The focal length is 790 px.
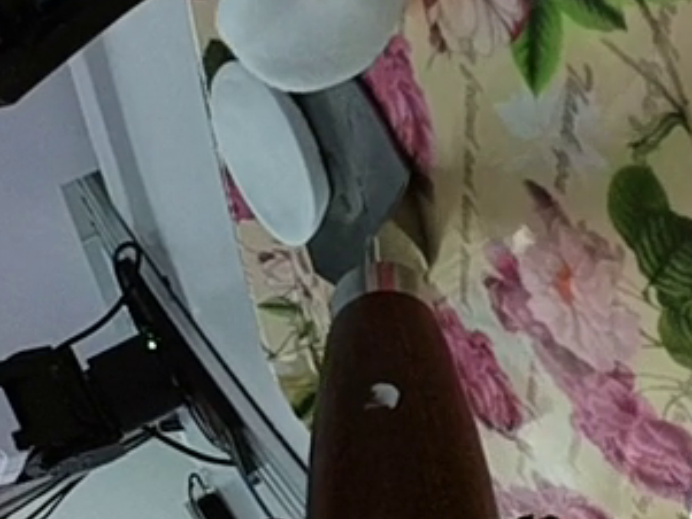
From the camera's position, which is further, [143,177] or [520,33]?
[143,177]

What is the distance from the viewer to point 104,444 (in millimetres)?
527

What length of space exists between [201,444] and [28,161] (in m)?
0.27

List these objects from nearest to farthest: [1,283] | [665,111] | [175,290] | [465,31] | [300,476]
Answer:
[665,111]
[465,31]
[300,476]
[175,290]
[1,283]

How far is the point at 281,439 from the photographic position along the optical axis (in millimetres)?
474

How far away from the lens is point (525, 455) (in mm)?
192

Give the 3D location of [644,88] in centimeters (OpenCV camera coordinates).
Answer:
(4.2, -2.4, 10.5)

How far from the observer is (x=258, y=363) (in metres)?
0.43

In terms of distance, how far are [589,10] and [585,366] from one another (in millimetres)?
73

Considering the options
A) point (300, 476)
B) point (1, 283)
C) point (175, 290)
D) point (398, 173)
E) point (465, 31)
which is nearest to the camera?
point (465, 31)

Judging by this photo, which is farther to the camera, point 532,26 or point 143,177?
point 143,177

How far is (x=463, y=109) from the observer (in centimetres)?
14.5

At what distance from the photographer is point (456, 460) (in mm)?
96

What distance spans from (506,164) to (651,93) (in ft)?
0.13

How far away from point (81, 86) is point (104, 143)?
4.6 centimetres

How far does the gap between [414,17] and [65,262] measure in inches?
24.77

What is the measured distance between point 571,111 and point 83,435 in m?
0.47

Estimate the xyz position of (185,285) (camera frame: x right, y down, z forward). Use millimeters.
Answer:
(-104, 18, 507)

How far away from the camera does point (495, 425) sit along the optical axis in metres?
0.20

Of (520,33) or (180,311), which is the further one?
(180,311)

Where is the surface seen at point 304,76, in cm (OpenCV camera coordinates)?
(-0.7, -2.9, 12.4)

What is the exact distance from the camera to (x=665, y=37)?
0.10m

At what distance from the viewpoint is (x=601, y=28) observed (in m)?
0.11
